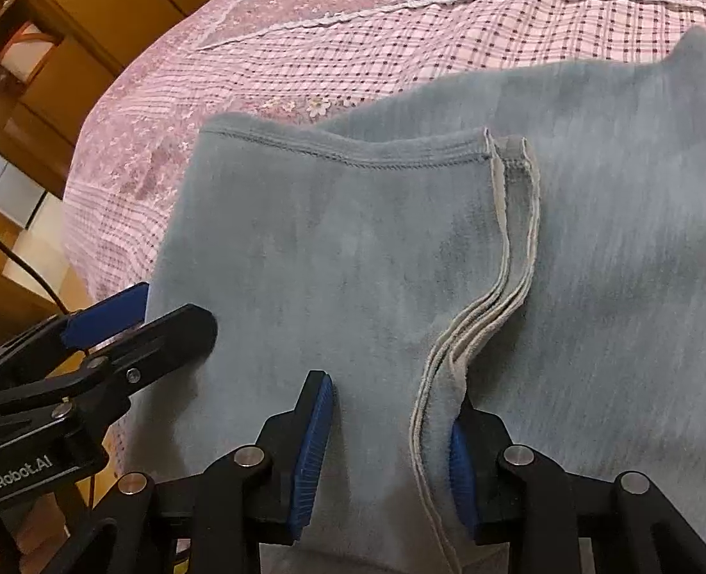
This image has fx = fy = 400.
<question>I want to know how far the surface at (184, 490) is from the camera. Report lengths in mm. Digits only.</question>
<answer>66</answer>
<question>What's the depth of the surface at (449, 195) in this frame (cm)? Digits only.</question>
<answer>9.9</answer>
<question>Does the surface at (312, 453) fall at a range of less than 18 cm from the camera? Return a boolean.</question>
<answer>True</answer>
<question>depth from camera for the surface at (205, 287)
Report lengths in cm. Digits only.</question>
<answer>12.8</answer>
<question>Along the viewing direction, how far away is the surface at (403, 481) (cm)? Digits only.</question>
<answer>8.7</answer>
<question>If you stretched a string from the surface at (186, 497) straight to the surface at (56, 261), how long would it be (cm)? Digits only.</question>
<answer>297.9</answer>
